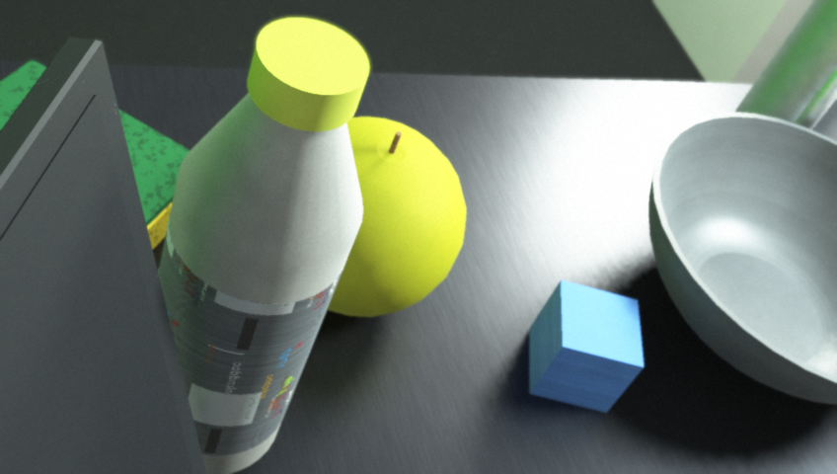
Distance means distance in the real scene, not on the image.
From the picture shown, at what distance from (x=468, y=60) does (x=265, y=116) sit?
1875 millimetres

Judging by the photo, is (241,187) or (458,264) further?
(458,264)

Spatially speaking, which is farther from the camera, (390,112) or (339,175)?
(390,112)

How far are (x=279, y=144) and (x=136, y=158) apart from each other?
171 mm

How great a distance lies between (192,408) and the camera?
1.134 ft

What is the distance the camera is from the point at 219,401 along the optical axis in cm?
34.0

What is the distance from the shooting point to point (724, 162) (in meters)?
0.545

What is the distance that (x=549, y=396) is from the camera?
44.8 cm

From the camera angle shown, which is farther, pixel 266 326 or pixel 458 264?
pixel 458 264

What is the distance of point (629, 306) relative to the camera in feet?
1.472

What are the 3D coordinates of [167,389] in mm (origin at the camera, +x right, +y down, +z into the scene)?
(-73, 45, 304)

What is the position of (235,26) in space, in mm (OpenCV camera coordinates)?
(-345, -397, 1960)

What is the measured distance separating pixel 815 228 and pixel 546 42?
1.739 meters

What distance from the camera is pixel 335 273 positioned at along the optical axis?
311 mm

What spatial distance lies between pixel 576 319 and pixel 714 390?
93 millimetres

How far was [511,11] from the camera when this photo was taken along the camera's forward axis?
2.281 metres

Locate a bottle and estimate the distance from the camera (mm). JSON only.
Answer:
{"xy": [264, 236], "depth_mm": 286}

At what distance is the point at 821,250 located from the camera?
0.552 m
